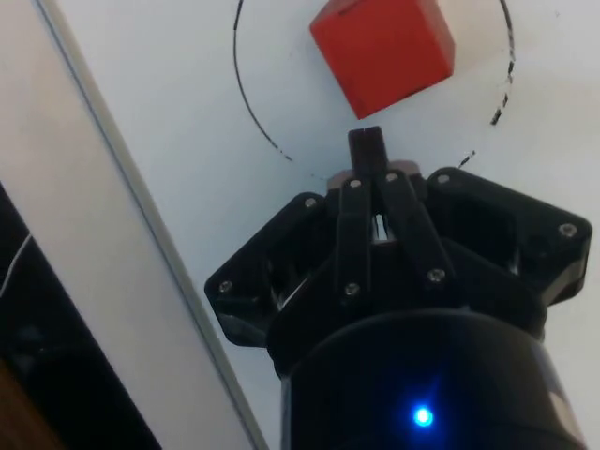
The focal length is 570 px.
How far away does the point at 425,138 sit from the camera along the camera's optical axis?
33.2cm

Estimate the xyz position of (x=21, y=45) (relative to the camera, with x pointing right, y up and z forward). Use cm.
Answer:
(-17.7, 12.0, 36.3)

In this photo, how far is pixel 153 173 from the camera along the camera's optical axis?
0.396 metres

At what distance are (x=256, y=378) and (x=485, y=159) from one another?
28.6 cm

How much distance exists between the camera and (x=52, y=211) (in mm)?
447

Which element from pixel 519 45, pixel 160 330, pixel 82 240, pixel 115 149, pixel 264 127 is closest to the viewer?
pixel 519 45

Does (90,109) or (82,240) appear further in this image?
(82,240)

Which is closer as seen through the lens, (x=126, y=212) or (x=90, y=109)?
(x=90, y=109)

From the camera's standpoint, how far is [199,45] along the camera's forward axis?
0.331 metres

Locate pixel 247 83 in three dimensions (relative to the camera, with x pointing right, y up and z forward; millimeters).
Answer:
(-32, 89, 338)

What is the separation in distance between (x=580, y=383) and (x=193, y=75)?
0.342m

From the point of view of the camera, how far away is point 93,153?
0.400 metres

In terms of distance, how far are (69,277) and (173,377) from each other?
5.29 inches

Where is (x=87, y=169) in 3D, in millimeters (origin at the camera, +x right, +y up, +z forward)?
(-153, 47, 411)

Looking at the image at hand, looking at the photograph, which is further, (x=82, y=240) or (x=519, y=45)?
(x=82, y=240)

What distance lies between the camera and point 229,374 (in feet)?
1.680

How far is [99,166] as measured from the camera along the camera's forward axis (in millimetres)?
406

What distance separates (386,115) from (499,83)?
0.062m

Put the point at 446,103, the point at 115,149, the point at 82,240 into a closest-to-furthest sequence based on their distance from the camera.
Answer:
the point at 446,103 < the point at 115,149 < the point at 82,240

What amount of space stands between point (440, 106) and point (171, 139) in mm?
172

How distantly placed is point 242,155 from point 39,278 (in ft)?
1.125

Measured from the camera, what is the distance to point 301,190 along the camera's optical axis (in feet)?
1.223

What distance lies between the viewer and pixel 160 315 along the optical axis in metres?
0.490
